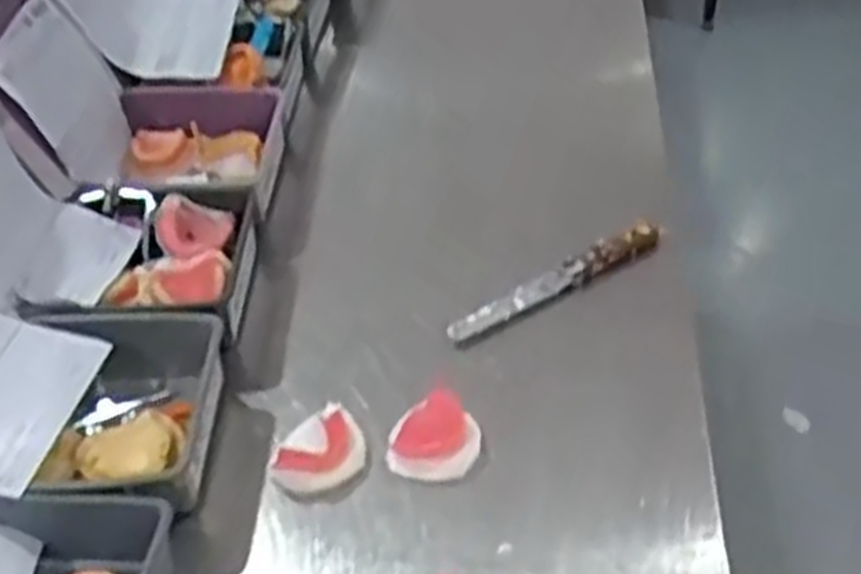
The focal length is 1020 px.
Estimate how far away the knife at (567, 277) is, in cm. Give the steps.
Edge pixels: (449, 340), (659, 228)
Actual span across the line of sight ~ 23.3 cm
Span in pixels = sqrt((659 - 449)**2 + (340 - 228)**2) = 238 px
Distance from the camera = focal length * actual span / span in pixels = 1020 * 23.3 / 238 = 99.9 cm
